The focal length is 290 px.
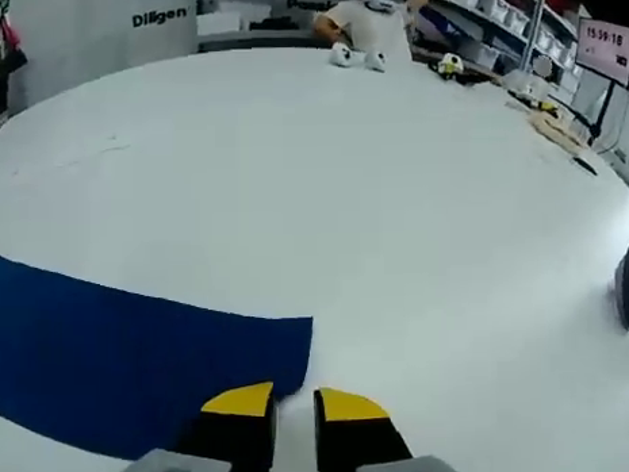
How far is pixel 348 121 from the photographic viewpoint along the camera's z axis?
1.166 feet

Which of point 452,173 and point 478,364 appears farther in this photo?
point 452,173

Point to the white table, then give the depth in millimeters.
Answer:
(382, 217), 228 millimeters

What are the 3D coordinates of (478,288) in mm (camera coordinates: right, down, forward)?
(125, 37, 188)

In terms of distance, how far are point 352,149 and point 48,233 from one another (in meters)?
0.324

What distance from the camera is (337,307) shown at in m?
0.167

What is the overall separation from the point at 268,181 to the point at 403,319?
0.519ft

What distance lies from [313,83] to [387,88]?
0.496 ft

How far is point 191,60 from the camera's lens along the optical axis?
633mm

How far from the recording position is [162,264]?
0.174 meters

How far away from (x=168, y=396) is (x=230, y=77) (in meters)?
0.544

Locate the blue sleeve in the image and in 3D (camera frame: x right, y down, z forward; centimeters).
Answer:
[125, 350], at (-10.0, 6.1, 11.9)

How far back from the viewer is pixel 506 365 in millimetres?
146

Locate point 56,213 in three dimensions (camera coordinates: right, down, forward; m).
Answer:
(-0.256, -0.030, 0.198)

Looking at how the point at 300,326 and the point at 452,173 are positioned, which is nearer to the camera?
the point at 300,326

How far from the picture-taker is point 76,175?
0.790 feet

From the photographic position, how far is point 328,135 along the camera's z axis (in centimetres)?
31.7

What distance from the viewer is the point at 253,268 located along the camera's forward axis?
18.0 centimetres

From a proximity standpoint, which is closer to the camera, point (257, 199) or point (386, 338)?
point (386, 338)
